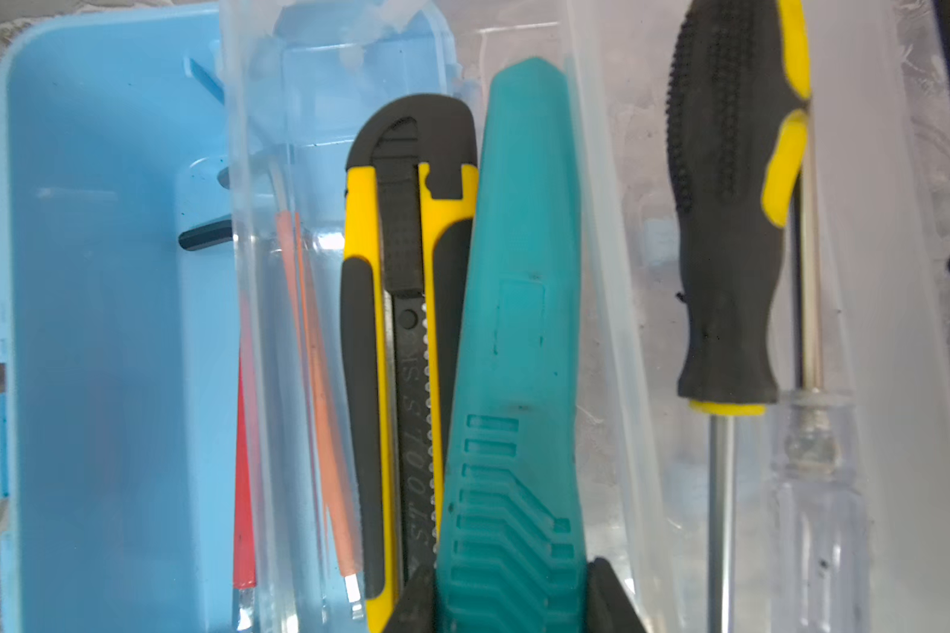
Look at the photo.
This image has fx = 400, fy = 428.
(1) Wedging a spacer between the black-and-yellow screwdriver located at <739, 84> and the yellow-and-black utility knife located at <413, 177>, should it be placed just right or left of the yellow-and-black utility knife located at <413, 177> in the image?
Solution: right
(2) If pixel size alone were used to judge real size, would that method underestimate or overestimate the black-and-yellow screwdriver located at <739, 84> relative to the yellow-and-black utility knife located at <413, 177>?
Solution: overestimate
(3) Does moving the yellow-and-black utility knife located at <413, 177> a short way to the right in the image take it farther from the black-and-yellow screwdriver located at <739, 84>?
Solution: no
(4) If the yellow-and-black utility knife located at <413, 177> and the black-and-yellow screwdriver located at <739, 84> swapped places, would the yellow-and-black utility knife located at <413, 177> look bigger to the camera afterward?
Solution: yes
